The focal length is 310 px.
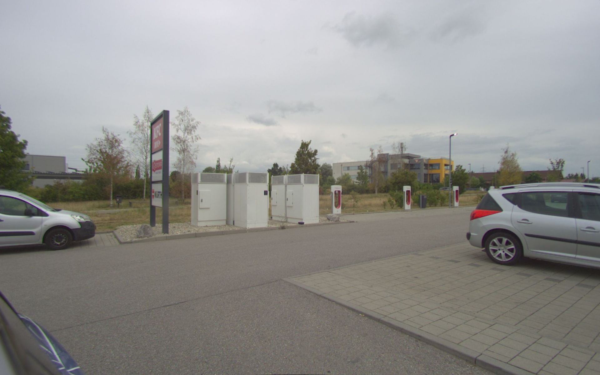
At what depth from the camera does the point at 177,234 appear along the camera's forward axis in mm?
11223

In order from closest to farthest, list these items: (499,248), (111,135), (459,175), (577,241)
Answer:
(577,241), (499,248), (111,135), (459,175)

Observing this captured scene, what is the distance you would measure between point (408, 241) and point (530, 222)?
369 cm

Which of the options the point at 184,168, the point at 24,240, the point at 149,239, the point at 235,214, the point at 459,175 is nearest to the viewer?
the point at 24,240

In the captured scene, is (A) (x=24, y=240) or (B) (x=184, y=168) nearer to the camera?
(A) (x=24, y=240)

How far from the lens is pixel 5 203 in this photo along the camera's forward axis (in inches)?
329

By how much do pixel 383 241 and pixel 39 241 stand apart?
9723mm

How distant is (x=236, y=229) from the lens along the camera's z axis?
1280 cm

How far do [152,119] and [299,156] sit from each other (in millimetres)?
15017

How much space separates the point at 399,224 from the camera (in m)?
14.7

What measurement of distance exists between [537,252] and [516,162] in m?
63.2

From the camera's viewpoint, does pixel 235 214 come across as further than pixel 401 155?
No

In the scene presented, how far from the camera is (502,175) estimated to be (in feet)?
193

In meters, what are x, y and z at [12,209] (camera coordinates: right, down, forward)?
(-7.66, 0.60, 8.44)

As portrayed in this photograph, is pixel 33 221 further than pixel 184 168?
No

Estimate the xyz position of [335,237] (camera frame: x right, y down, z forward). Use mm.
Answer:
(1324, 1647, 10370)

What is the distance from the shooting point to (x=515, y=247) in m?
5.72

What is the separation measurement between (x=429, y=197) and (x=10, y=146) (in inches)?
1182

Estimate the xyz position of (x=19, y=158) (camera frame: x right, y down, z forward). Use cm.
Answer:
(-1401, -138, 1581)

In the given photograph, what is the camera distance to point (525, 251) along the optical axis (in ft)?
18.4

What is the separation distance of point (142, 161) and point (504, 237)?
31.4m

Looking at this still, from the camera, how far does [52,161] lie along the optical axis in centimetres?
6210

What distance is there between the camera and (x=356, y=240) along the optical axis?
951cm
